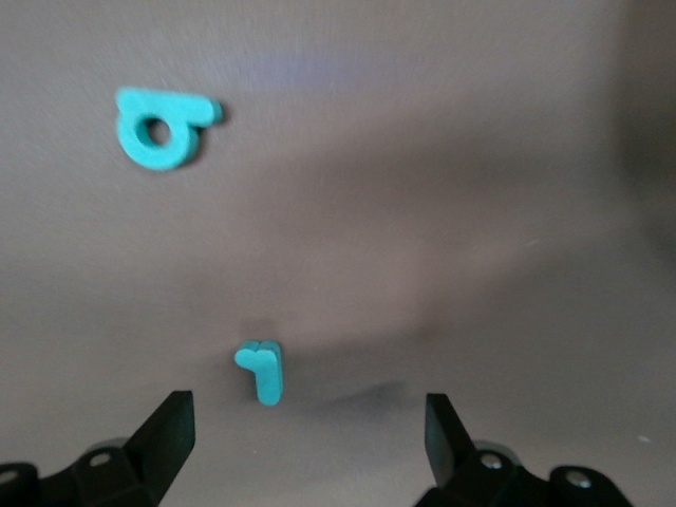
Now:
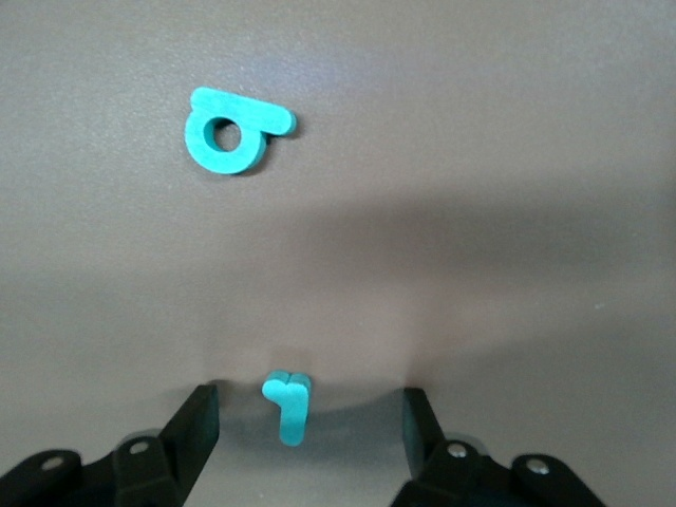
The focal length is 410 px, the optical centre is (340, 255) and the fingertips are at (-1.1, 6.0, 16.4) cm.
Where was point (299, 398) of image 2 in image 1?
[271, 364]
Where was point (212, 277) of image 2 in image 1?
[174, 265]
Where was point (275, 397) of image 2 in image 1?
[247, 365]
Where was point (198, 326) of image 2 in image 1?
[167, 311]
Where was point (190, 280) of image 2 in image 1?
[155, 270]
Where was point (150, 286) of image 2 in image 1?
[120, 281]
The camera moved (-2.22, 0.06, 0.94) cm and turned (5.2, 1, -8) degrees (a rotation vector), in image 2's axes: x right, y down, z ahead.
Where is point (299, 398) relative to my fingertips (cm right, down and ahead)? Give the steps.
Match in image 1: (271, 364)
Lens distortion: small
Corrected for the turn = (271, 364) rotated by (-5.2, -1, 8) degrees = (244, 394)
Parallax in x = 244 - 299 = -55 px
Pixels from centre = 244 - 340 = -96 px
Depth = (focal length * move right - pixels from centre * move ahead) / parallax = (410 * (-2.22) - (-96) * 0.94) / (-55) = (-910.2 - (-90.24)) / (-55) = -819.96 / (-55) = 14.9 cm
Right of the camera = (x - centre x) * depth / focal length = (299 - 340) * 14.9 / 410 = -1.5 cm
Down from the camera = (y - centre y) * depth / focal length = (398 - 255) * 14.9 / 410 = 5.2 cm
Offset = (right, down, depth) - fingertips = (-1.5, 5.2, 14.9) - (-1.1, 6.0, 16.4) = (-0.4, -0.8, -1.5) cm
Between the fingers? yes
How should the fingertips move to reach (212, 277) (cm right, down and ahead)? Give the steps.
Match in image 1: (174, 265)
Lens distortion: small
Corrected for the turn = (174, 265) rotated by (-5.2, -1, 8) degrees = (163, 278)
Parallax in x = 163 - 212 = -49 px
Pixels from centre = 163 - 340 = -177 px
Depth = (focal length * move right - pixels from centre * move ahead) / parallax = (410 * (-2.22) - (-177) * 0.94) / (-49) = (-910.2 - (-166.38)) / (-49) = -743.82 / (-49) = 15.2 cm
Right of the camera = (x - centre x) * depth / focal length = (212 - 340) * 15.2 / 410 = -4.7 cm
Down from the camera = (y - centre y) * depth / focal length = (277 - 255) * 15.2 / 410 = 0.8 cm
Offset = (right, down, depth) - fingertips = (-4.7, 0.8, 15.2) - (-1.1, 6.0, 16.4) = (-3.6, -5.2, -1.2) cm
Between the fingers? no
